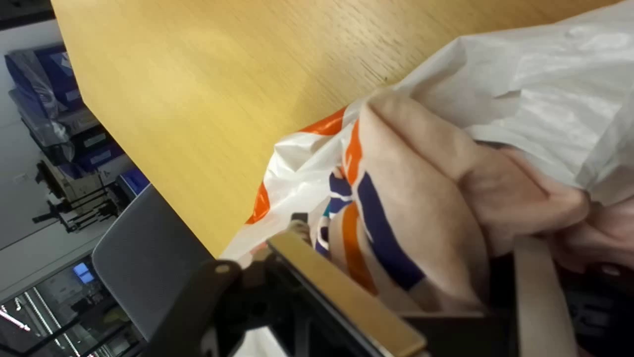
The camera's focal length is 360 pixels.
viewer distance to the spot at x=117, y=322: 4.78 m
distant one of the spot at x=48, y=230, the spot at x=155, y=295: the spot at x=48, y=230
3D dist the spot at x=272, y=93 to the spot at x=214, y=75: 0.09 m
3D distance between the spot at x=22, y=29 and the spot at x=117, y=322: 3.55 m
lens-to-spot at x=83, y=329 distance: 4.69 m
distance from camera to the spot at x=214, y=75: 0.36 m
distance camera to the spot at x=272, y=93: 0.30 m
